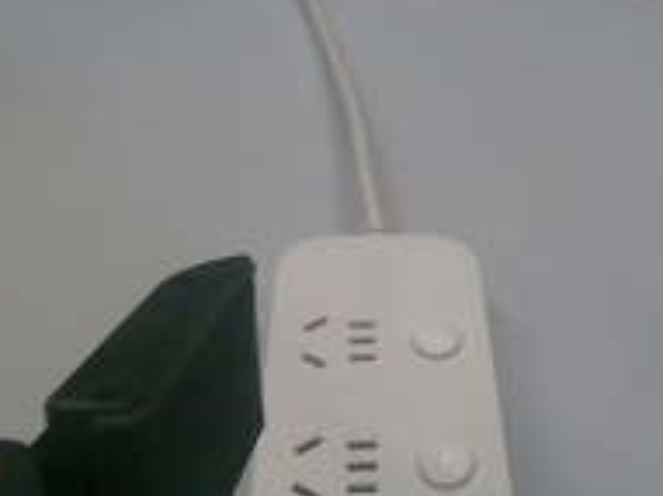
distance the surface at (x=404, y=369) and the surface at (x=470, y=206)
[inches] 4.6 in.
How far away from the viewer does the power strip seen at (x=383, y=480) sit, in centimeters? 19.5 cm.
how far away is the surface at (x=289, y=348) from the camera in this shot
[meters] 0.227 m.
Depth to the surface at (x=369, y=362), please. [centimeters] 22.2 cm.
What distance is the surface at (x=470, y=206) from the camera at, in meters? 0.317 m.
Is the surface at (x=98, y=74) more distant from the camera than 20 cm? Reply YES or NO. YES.
